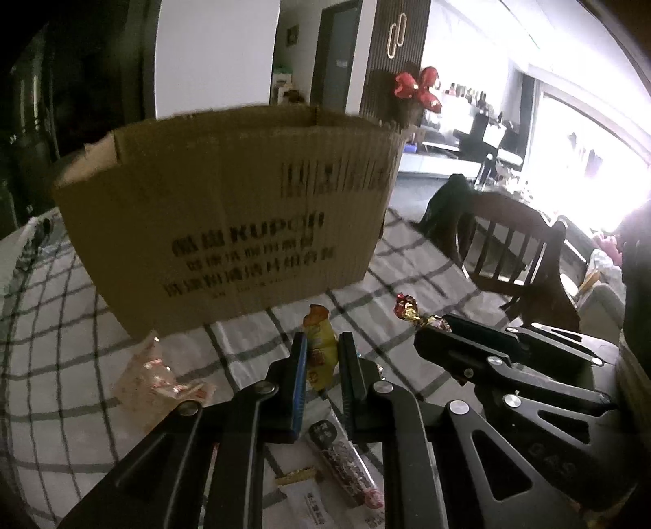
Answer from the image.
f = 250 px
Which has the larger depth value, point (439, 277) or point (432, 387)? Looks like point (439, 277).
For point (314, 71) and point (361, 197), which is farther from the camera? I'd go with point (314, 71).
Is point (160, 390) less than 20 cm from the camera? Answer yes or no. Yes
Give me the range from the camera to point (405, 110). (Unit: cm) Looks like 205.0 cm.
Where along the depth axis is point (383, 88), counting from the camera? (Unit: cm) It's about 189.1 cm away.
